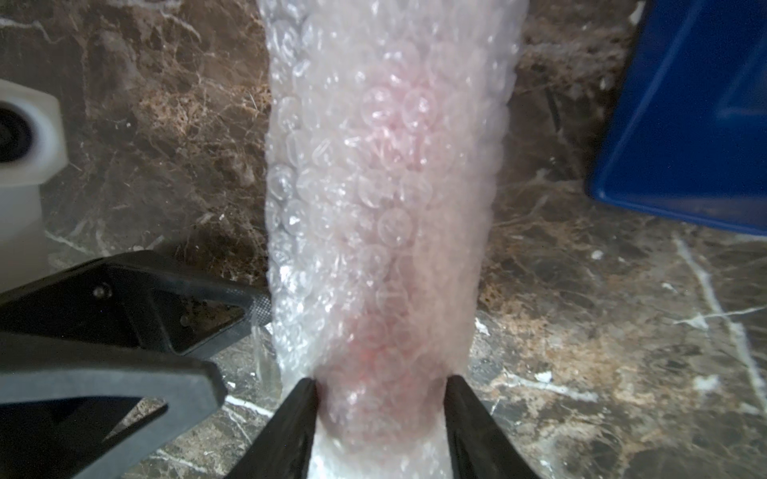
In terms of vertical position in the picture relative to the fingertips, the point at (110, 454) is further down.
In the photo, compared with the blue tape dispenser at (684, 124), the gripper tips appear lower.
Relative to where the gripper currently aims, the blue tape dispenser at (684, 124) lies 9.0 cm right and 8.0 cm up.
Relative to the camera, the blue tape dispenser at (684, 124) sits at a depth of 8.1 cm.
